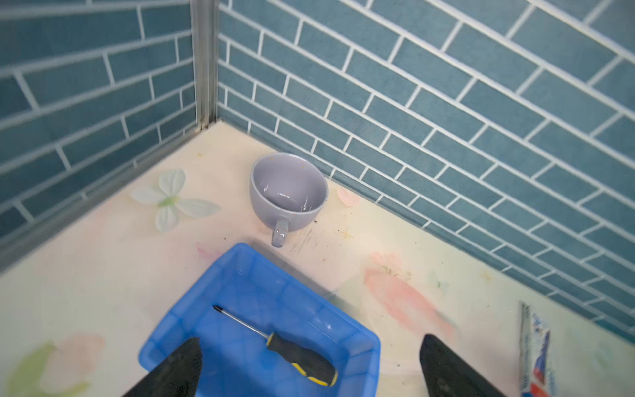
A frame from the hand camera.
How far ahead of the fingertips, along the gripper's axis, is the screwdriver? [centimeters] Answer in JSON.
Answer:
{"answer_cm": 9}
Say the move that gets the fingers lined up with the screwdriver. [centimeters] Answer in JSON. Count right and up as positive.
Answer:
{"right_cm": 0, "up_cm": -17}
